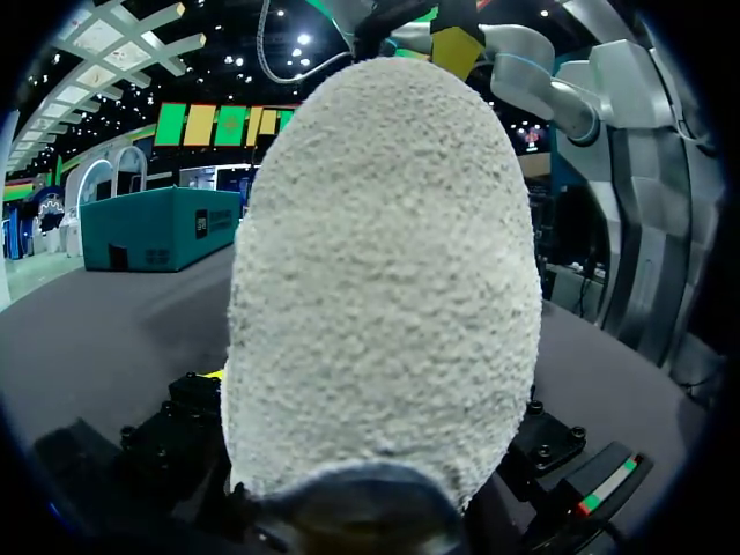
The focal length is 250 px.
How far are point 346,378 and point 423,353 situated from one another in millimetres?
13

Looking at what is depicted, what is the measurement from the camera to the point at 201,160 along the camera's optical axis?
3.904m

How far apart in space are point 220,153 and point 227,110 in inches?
38.97

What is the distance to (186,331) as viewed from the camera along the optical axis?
0.172 m

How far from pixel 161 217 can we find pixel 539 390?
0.508 m

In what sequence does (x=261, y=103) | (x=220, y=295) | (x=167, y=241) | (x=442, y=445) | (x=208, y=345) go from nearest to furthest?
(x=442, y=445)
(x=208, y=345)
(x=220, y=295)
(x=167, y=241)
(x=261, y=103)

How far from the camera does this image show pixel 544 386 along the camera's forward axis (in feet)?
0.433

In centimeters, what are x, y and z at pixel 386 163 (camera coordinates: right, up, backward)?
(0.5, 2.1, -4.3)

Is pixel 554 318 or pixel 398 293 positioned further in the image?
pixel 554 318

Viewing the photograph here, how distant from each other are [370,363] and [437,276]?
0.018m

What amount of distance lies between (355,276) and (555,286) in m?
1.299

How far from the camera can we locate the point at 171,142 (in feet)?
11.245

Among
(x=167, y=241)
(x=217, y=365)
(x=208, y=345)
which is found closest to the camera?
(x=217, y=365)

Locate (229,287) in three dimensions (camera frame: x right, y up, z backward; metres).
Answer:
(-0.173, -0.013, -0.286)

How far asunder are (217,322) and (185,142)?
5728mm

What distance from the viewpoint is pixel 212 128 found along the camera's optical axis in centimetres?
372.9

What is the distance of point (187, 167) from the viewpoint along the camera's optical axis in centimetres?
382.5

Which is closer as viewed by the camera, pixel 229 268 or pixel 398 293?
pixel 398 293

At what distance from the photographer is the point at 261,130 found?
86.60 inches

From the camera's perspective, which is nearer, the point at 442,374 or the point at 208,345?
the point at 442,374

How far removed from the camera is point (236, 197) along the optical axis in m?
0.585

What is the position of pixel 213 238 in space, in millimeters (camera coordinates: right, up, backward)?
(-327, 84, -463)

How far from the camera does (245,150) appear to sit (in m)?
4.194
